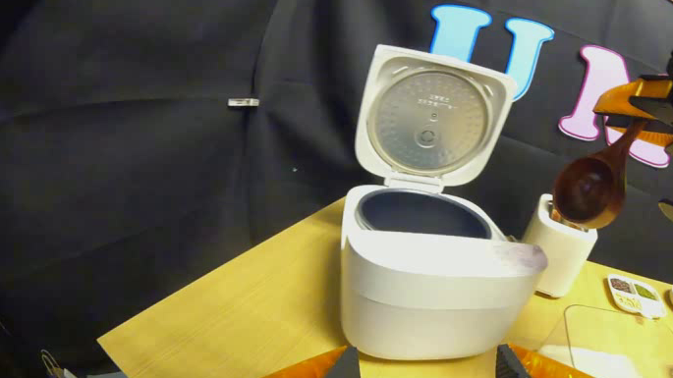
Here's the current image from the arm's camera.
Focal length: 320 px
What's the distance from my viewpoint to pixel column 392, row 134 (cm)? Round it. 50 centimeters
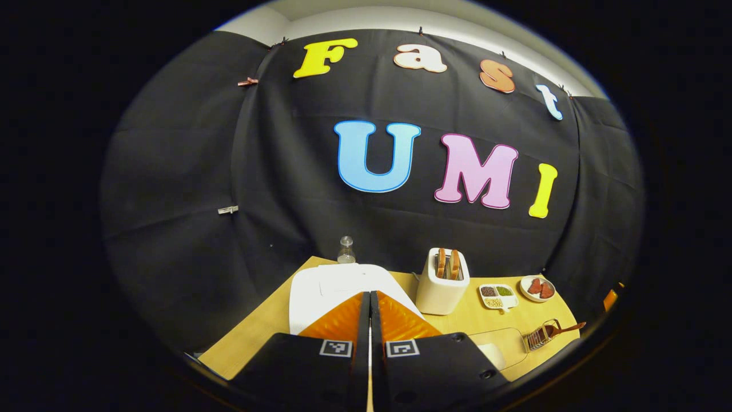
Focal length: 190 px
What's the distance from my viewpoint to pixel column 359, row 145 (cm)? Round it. 67 centimeters
